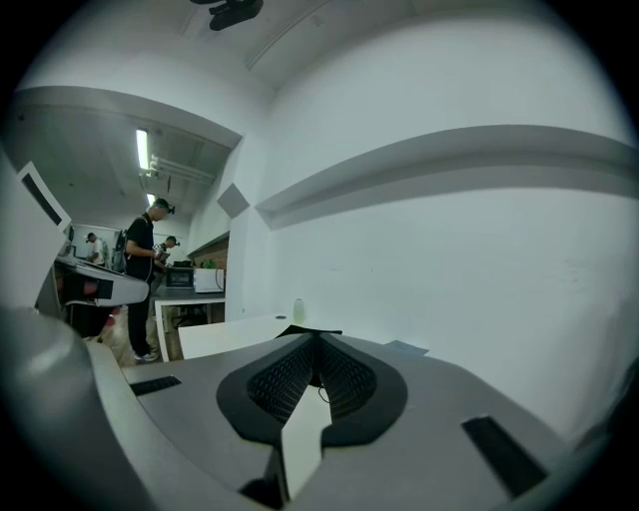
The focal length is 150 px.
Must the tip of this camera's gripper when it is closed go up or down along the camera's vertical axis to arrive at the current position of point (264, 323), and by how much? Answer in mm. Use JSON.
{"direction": "down", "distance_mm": 251}

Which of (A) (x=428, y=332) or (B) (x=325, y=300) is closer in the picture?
(A) (x=428, y=332)

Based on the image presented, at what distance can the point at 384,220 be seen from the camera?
53.6cm

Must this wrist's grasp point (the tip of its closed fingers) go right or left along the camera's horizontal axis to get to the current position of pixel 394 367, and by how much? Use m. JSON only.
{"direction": "right", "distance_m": 0.042}

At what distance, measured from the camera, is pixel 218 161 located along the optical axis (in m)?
1.935

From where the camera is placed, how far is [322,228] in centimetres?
72.7

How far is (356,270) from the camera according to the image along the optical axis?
1.971 ft

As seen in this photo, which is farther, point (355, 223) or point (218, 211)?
point (218, 211)

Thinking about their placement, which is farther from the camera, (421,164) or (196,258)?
(196,258)

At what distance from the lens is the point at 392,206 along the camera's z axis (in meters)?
0.515

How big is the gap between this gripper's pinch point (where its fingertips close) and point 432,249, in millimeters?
496

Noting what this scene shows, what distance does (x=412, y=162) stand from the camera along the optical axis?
44.0 cm

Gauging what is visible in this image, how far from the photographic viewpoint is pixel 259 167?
0.913 m

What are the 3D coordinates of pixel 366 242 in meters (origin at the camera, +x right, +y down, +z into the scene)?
(0.186, -0.064, 0.580)

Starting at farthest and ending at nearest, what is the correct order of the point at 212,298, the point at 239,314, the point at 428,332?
the point at 212,298
the point at 239,314
the point at 428,332

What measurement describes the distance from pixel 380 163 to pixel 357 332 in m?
0.666

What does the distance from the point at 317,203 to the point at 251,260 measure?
54.8 cm

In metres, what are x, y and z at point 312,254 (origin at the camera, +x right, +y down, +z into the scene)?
(-0.041, -0.021, 0.761)

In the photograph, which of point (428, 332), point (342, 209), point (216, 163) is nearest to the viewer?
point (428, 332)

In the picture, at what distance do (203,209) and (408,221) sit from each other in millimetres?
3001

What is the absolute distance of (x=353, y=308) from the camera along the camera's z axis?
592 mm

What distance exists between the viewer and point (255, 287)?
0.930m

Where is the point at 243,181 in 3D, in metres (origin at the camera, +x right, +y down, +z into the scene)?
(-0.495, -0.497, 0.847)

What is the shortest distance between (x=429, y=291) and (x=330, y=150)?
0.638m

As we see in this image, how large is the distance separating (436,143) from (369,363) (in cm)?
58.8

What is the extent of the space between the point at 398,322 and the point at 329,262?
0.378 m

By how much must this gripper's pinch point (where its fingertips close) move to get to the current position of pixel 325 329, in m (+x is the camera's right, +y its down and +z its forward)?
(0.033, 0.261, 0.516)
